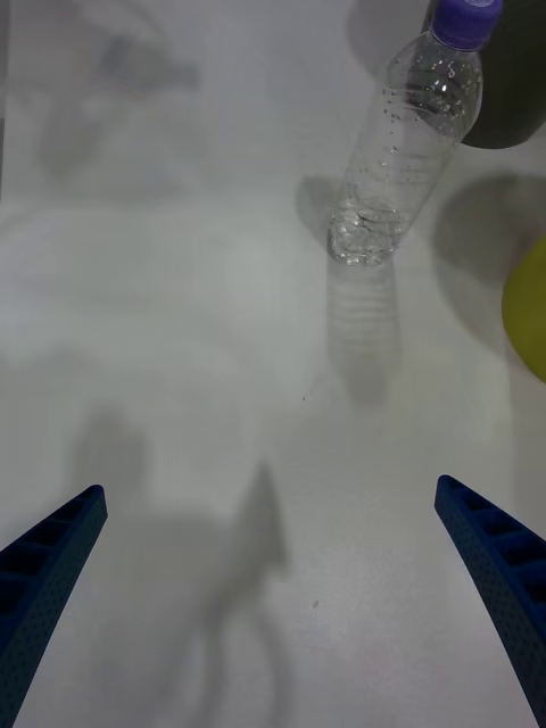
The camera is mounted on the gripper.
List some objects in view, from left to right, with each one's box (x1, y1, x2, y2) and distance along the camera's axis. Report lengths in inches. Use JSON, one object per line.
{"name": "clear plastic bottle", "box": [328, 0, 502, 264], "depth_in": 9.9}
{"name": "dark gray cylinder", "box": [464, 0, 546, 148], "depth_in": 16.6}

